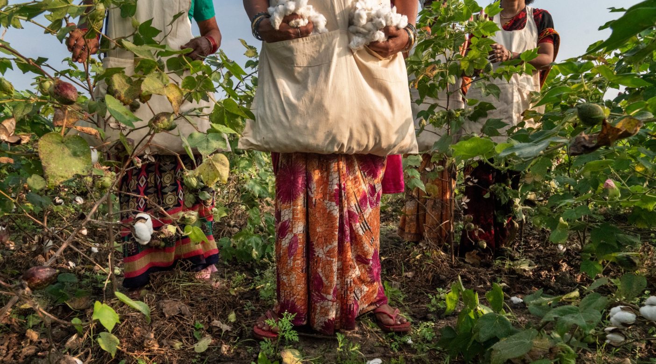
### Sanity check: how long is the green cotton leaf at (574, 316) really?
0.4ft.

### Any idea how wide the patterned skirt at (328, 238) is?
1.1ft.

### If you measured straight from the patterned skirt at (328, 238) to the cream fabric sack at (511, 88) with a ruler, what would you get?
3.9ft.

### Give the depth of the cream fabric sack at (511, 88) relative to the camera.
8.5ft.

